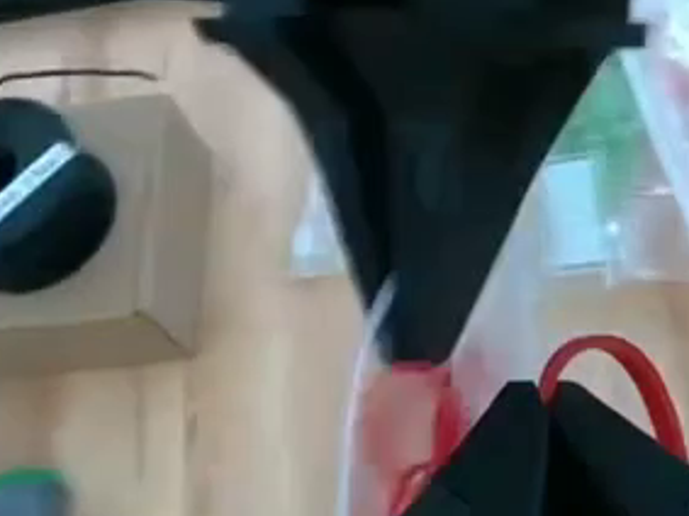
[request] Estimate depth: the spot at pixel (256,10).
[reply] Somewhere near 13.9 cm.
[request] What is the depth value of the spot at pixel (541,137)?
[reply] Maybe 15.1 cm.
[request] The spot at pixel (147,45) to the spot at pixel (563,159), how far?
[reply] About 23.6 cm.
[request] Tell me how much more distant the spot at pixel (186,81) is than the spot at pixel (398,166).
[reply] The gap is 28.1 cm.
